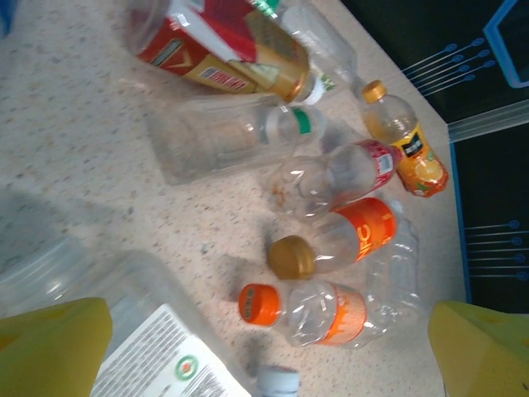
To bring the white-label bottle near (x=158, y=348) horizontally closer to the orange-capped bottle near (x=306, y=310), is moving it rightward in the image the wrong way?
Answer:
no
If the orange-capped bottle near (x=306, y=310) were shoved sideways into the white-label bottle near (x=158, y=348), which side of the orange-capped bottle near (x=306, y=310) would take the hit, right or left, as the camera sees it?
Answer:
left
